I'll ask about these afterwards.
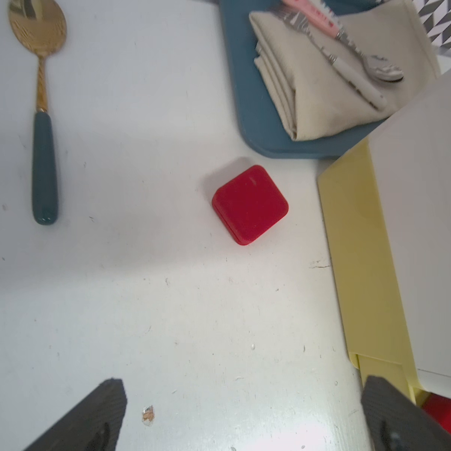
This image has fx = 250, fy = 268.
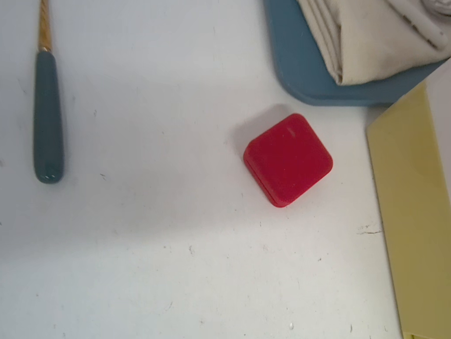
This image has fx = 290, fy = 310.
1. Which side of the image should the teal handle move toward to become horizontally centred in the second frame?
right
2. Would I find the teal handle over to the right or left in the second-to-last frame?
left
